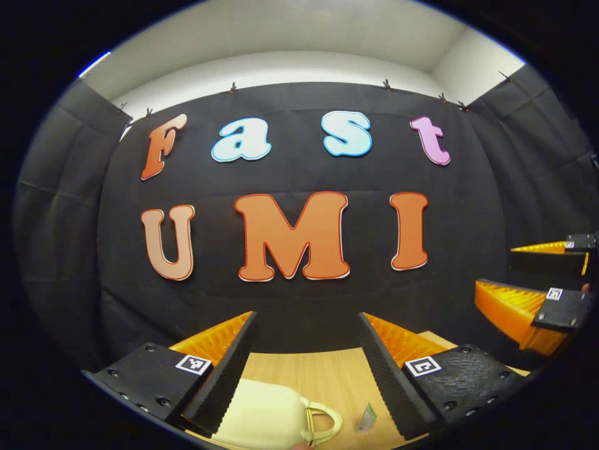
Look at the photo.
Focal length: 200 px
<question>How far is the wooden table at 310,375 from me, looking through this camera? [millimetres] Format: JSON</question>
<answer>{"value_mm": 580}</answer>
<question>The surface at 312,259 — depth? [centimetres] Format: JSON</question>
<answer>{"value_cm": 63.9}</answer>
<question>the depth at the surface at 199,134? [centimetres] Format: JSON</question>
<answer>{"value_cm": 71.0}</answer>
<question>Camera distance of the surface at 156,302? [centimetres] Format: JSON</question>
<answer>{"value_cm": 61.5}</answer>
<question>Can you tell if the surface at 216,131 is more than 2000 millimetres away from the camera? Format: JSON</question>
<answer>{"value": false}</answer>
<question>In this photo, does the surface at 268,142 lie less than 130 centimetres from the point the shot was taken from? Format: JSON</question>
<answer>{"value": true}</answer>
